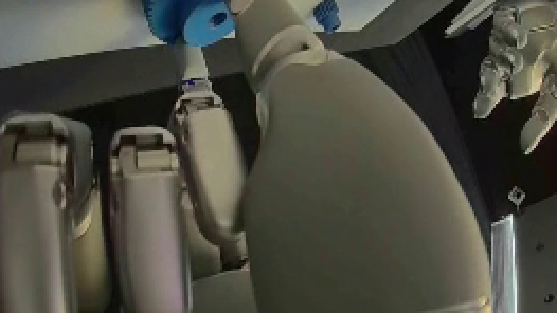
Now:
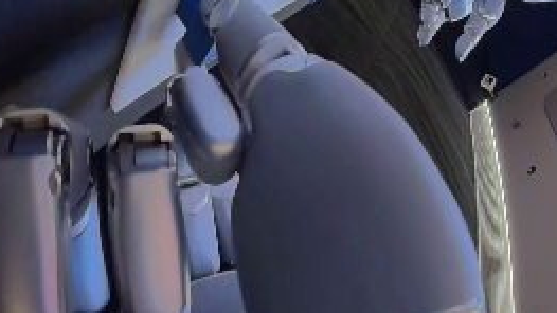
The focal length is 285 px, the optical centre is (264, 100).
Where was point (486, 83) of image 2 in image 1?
[513, 197]
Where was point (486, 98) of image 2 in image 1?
[511, 212]
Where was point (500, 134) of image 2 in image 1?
[521, 254]
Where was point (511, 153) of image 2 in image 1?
[530, 277]
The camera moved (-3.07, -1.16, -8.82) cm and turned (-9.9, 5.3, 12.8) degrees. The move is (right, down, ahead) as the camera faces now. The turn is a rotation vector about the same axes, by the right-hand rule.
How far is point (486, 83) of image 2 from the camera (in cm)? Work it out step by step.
Match in image 1: (513, 197)
Lens distortion: too large to triangulate
Depth by eye ≈ 258.1 cm
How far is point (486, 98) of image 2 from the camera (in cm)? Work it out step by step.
Match in image 1: (511, 212)
Lens distortion: too large to triangulate
Depth by eye ≈ 261.3 cm
